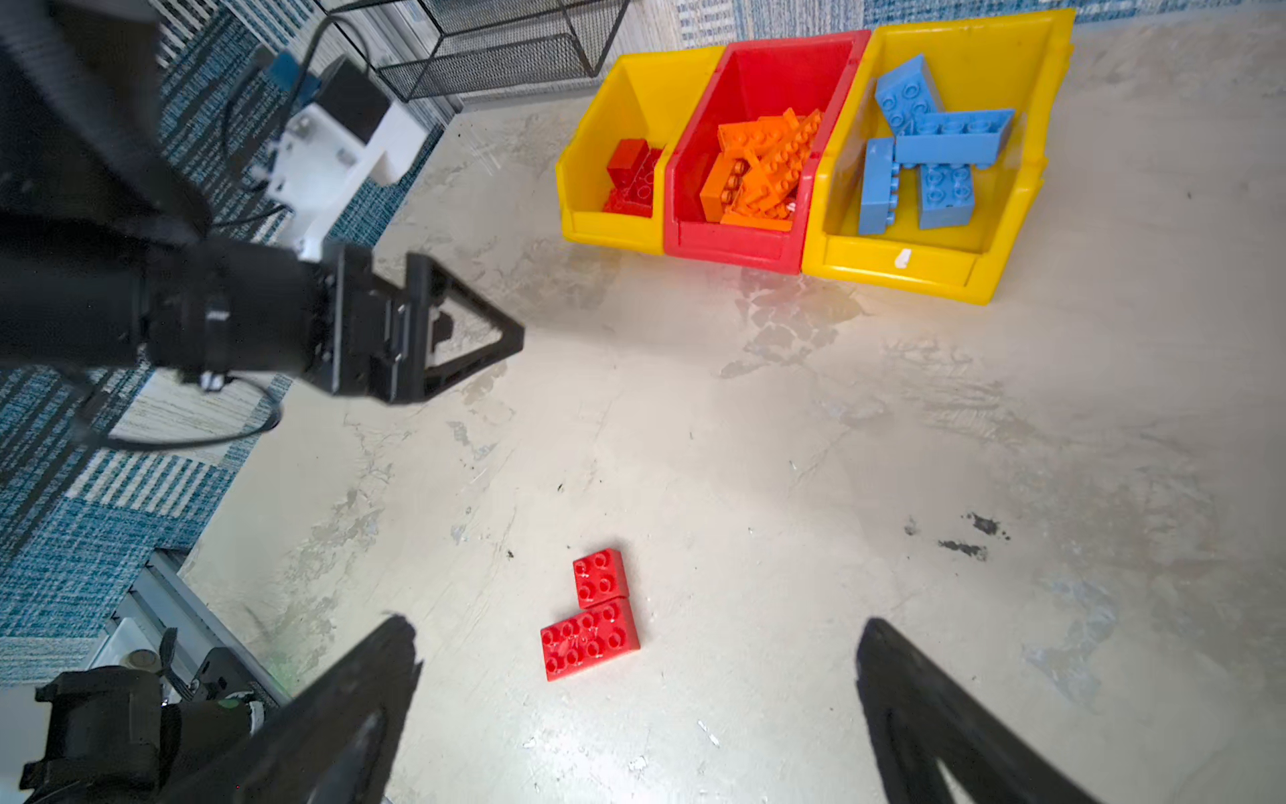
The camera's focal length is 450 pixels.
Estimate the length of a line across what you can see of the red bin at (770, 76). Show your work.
Physical size ~ 18.5 cm
Edge pixels: (721, 262), (787, 40)
Apparent size = sqrt((787 - 721)**2 + (262 - 40)**2) = 232 px
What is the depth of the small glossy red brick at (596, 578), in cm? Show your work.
Physical size ~ 3.6 cm
Edge pixels: (576, 585), (624, 570)
Apparent size = sqrt((624 - 576)**2 + (585 - 570)**2) = 50 px
Depth = focal length * physical size / apparent size = 450 * 3.6 / 50 = 32.4 cm
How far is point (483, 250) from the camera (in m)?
0.556
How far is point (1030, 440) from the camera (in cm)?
27.4
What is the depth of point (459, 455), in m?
0.440
